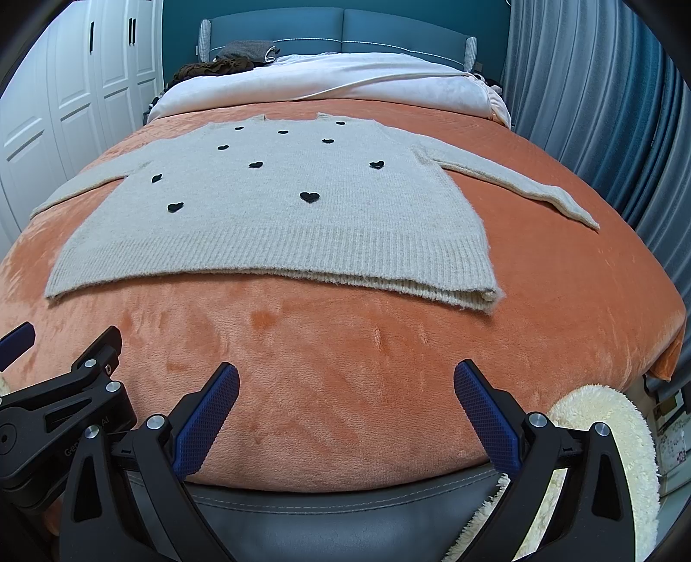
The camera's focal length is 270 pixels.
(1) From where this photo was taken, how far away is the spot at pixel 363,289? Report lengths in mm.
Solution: 194 mm
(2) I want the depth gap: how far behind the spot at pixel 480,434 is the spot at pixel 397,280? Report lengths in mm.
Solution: 117 mm
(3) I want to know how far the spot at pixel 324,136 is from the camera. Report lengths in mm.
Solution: 417 mm
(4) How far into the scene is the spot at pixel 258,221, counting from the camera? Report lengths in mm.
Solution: 229 mm
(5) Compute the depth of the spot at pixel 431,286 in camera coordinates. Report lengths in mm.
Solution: 193 mm
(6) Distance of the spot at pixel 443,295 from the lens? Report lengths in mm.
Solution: 189 mm
